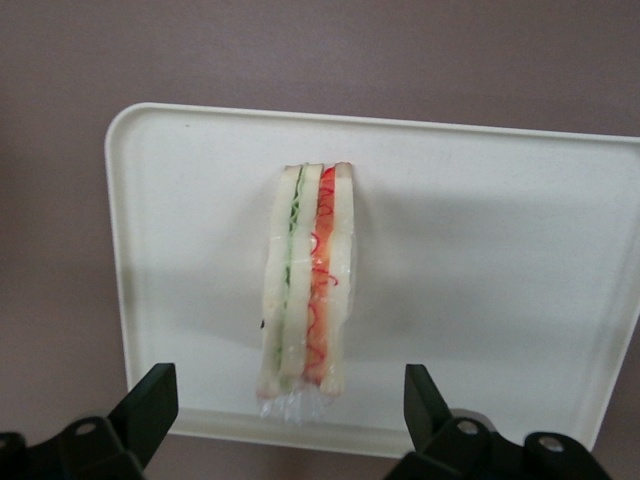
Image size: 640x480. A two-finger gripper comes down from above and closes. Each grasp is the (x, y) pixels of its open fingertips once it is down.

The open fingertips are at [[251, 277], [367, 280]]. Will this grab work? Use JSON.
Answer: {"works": true}

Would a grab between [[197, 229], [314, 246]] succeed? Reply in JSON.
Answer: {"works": false, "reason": "finger_hits_object"}

